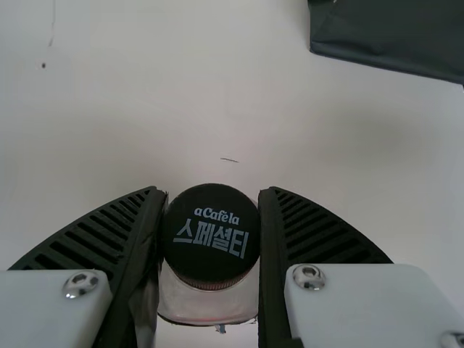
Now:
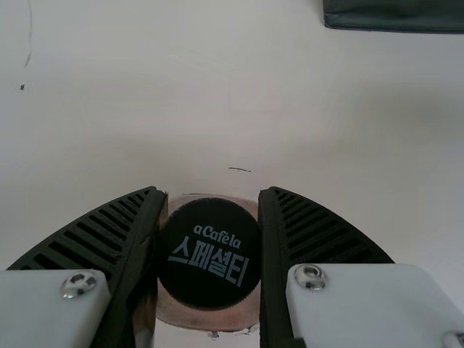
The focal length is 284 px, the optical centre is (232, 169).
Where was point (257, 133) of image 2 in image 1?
[247, 133]
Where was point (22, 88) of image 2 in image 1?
[43, 66]
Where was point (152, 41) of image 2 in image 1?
[164, 42]
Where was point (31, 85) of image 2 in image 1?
[50, 65]
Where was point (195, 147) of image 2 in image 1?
[195, 139]
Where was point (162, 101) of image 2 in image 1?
[170, 96]
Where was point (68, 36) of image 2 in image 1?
[88, 26]
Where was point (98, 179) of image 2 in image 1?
[110, 156]
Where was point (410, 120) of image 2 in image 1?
[368, 138]
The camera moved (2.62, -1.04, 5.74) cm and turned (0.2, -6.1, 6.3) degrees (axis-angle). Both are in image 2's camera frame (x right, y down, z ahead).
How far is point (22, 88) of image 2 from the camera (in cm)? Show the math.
In image 1: (43, 66)
Lens distortion: small
Corrected for the turn = (43, 66) rotated by (-0.2, 6.1, -6.3) degrees = (75, 92)
Parallax in x = 75 - 22 = 53 px
Pixels from centre = 75 - 232 = -157 px
Depth = (focal length · move right - pixels from centre · move ahead) / parallax = (284 · 2.62 - (-157) · 5.74) / 53 = (744.08 - (-901.18)) / 53 = 1645.26 / 53 = 31.0 cm
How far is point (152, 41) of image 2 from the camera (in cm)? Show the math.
In image 1: (164, 42)
Lens distortion: small
Corrected for the turn = (164, 42) rotated by (-0.2, 6.1, -6.3) degrees = (182, 52)
Parallax in x = 182 - 152 = 30 px
Pixels from centre = 182 - 232 = -50 px
Depth = (focal length · move right - pixels from centre · move ahead) / parallax = (284 · 2.62 - (-50) · 5.74) / 30 = (744.08 - (-287)) / 30 = 1031.08 / 30 = 34.4 cm
